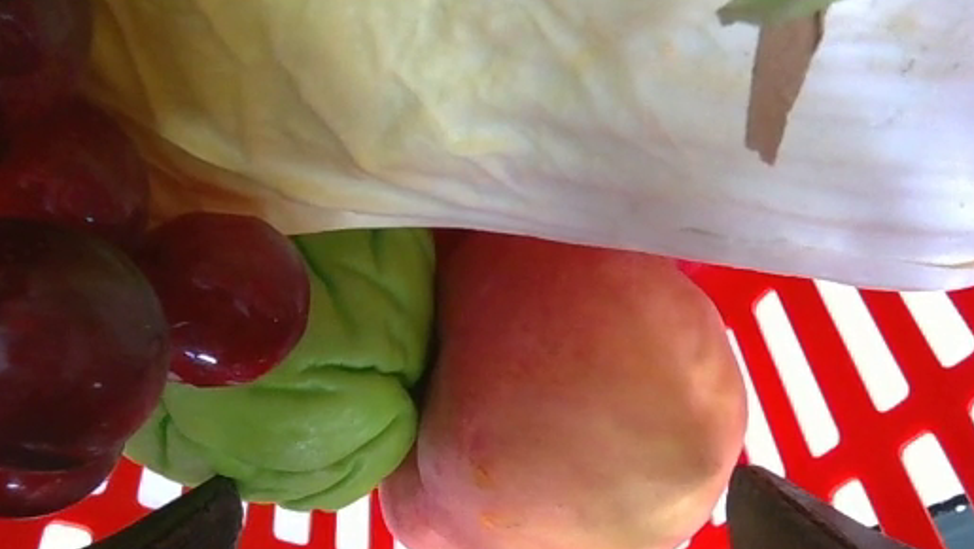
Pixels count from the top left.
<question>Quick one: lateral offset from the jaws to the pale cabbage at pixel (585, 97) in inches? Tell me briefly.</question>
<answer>Close to 0.4 inches to the right.</answer>
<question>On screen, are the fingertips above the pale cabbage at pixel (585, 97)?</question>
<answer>No.</answer>
